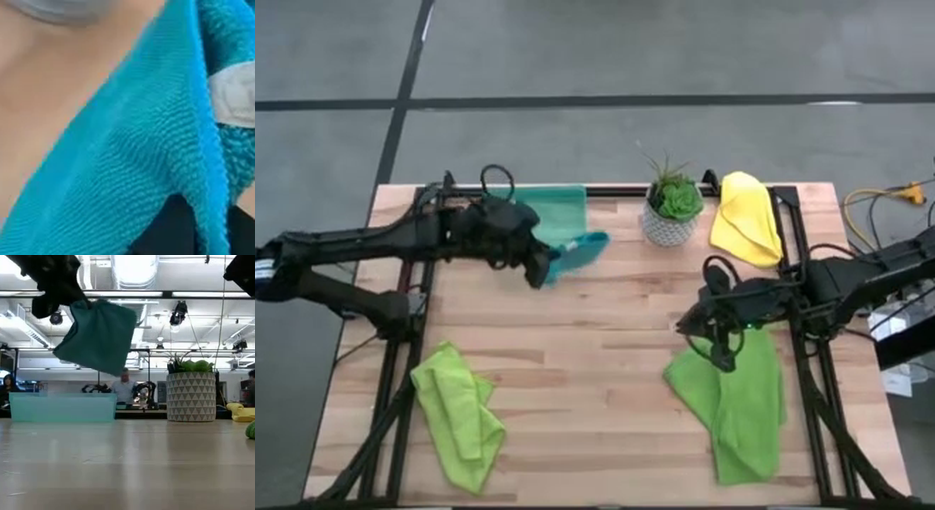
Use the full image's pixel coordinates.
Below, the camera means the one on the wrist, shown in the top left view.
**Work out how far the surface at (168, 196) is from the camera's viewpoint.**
10.1 centimetres.

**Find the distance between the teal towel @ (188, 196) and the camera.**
9.6 centimetres.

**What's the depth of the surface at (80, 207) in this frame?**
11.3 centimetres.

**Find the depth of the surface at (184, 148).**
9.8 centimetres.

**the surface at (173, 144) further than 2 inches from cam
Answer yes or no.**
Yes.

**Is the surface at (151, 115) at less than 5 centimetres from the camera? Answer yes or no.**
No.

